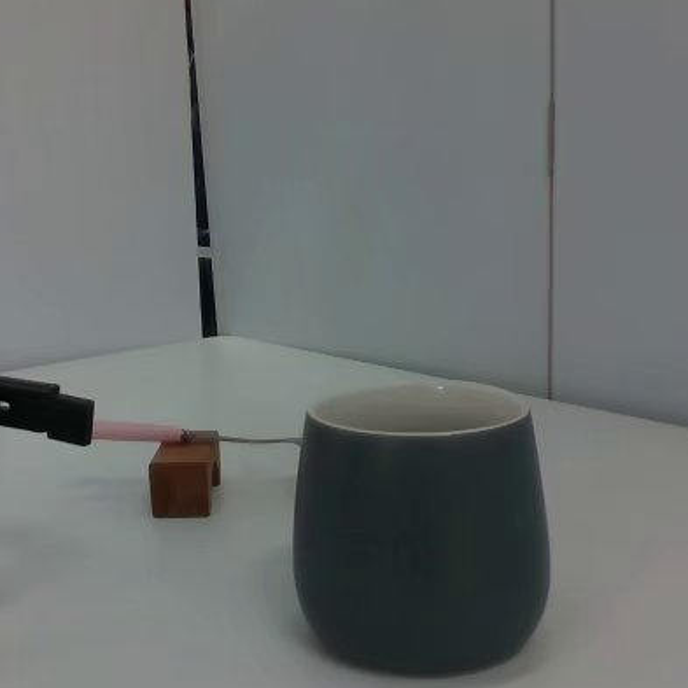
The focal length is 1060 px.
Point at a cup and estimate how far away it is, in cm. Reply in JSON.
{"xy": [421, 517], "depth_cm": 36.7}
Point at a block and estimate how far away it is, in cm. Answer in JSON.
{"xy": [182, 468], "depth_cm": 56.6}
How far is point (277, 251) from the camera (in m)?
1.00
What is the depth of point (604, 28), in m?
0.66
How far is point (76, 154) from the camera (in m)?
1.00
